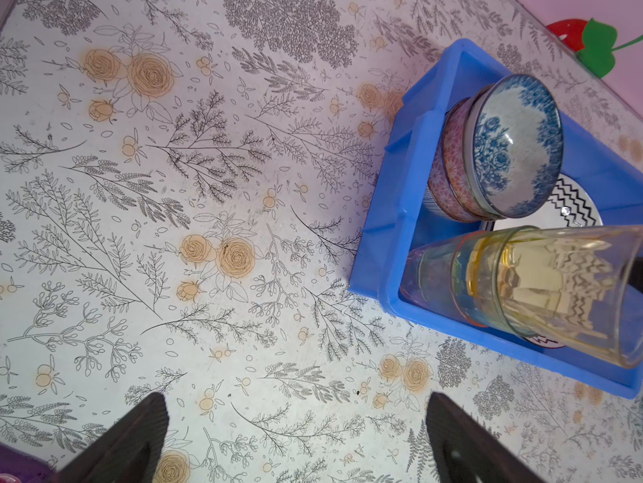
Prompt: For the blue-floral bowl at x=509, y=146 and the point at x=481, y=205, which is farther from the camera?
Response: The more distant is the blue-floral bowl at x=509, y=146.

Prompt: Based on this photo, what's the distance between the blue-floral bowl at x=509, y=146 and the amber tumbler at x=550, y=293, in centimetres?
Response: They're about 18.4 cm apart.

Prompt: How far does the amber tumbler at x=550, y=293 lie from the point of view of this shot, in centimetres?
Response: 18.5 cm from the camera.

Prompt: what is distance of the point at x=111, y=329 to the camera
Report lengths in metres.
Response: The depth is 0.229 m.

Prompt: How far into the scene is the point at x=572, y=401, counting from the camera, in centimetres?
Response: The camera is 45.4 cm from the point at x=572, y=401.

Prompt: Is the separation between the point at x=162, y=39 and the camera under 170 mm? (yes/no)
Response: No

